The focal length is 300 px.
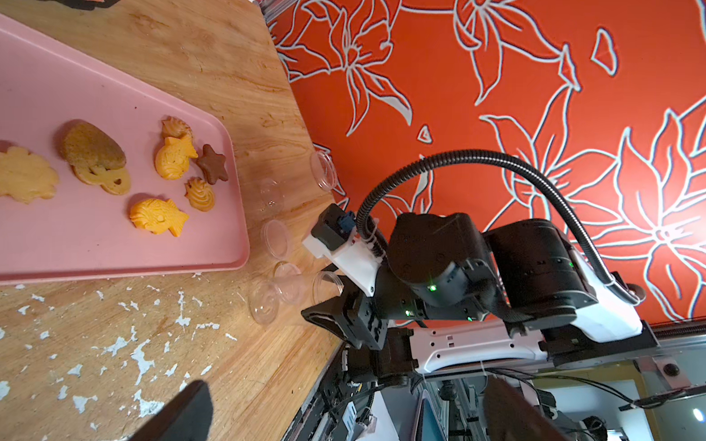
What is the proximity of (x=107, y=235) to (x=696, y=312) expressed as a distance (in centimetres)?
103.9

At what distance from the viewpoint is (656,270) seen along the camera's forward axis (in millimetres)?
658

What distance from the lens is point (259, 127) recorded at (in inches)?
22.42

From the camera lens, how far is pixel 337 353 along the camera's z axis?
57.6 centimetres

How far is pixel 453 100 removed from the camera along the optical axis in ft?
2.324

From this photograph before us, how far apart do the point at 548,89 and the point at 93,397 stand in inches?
33.02

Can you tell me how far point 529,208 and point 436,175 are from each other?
0.727 feet

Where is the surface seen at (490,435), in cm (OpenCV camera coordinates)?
(3.9, 5.7, 8.6)

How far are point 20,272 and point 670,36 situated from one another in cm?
96.5

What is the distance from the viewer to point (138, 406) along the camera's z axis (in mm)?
266

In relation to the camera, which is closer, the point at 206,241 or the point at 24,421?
the point at 24,421

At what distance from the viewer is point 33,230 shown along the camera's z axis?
236 mm

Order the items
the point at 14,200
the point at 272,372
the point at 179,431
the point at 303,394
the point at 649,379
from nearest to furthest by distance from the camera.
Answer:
the point at 179,431 < the point at 14,200 < the point at 272,372 < the point at 303,394 < the point at 649,379

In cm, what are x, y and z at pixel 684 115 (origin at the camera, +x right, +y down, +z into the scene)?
(62.2, -18.4, 58.6)

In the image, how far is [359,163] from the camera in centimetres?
81.8

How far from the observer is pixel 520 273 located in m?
0.286

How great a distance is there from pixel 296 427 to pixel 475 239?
0.369m

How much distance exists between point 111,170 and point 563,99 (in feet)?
2.570

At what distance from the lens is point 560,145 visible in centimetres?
66.1

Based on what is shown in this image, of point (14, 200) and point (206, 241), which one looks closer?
point (14, 200)

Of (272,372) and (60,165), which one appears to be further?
(272,372)

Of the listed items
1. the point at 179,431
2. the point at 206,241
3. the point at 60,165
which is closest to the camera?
the point at 179,431

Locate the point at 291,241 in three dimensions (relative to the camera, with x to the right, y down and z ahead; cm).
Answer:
(-11.3, 3.5, 55.2)
